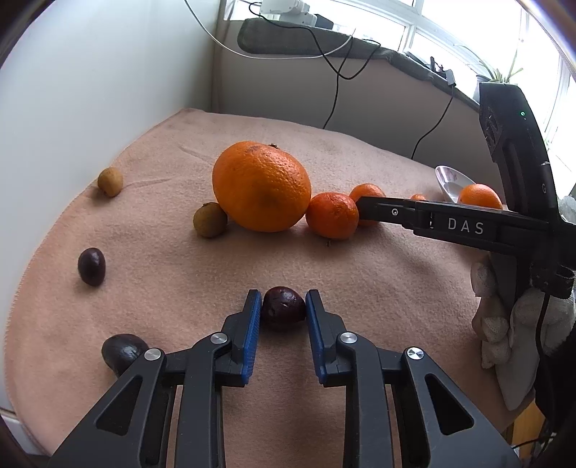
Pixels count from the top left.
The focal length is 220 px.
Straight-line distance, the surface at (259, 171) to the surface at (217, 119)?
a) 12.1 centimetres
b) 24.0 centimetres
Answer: b
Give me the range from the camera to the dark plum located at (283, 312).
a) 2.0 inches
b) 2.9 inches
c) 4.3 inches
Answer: c
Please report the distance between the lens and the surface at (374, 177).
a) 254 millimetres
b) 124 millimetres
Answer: a
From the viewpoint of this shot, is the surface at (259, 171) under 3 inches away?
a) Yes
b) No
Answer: b
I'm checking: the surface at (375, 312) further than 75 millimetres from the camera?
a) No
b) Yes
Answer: b
